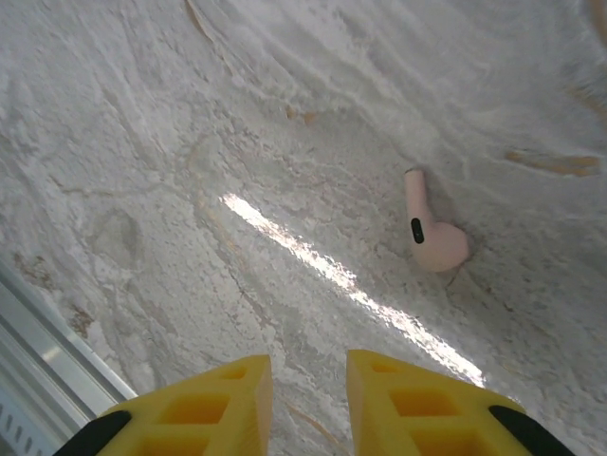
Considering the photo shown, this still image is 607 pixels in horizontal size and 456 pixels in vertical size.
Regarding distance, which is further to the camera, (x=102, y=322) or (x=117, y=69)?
(x=102, y=322)

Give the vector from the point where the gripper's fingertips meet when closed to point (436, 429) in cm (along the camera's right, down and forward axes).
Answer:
(2.0, -0.4, -3.5)

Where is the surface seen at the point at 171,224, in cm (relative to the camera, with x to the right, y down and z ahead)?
(-6.0, -0.2, 16.7)

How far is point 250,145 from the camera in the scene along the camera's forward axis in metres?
0.144

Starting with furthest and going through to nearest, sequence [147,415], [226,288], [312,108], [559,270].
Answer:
[226,288], [312,108], [559,270], [147,415]

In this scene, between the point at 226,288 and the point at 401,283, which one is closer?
the point at 401,283

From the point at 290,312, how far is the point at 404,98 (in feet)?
0.294

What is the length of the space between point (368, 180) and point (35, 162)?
182mm

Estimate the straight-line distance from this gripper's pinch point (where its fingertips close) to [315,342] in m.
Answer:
0.055

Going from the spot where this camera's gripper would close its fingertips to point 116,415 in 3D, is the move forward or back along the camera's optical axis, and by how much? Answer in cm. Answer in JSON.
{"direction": "back", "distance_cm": 3.0}

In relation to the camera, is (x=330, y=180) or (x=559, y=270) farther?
(x=330, y=180)

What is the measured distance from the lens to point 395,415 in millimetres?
61

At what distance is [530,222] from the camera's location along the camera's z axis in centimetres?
11.0

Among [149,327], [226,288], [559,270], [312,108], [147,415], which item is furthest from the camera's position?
[149,327]

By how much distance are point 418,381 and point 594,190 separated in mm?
78

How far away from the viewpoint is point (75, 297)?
204 millimetres

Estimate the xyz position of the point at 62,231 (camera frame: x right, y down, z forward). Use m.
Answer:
(-0.131, 0.002, 0.198)

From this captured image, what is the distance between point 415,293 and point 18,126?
0.220 metres

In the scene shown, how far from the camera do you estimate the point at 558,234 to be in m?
0.108

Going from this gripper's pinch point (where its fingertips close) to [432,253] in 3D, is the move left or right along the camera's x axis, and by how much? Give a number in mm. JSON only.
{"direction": "right", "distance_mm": 38}

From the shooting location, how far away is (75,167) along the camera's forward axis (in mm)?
186

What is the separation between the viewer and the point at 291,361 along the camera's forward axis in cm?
15.3

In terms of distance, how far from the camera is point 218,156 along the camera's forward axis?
0.495 ft

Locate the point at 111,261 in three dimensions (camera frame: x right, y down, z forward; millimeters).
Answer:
(-98, 17, 187)

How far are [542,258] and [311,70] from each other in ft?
0.316

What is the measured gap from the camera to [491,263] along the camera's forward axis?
0.116 meters

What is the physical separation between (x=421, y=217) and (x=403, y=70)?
0.047m
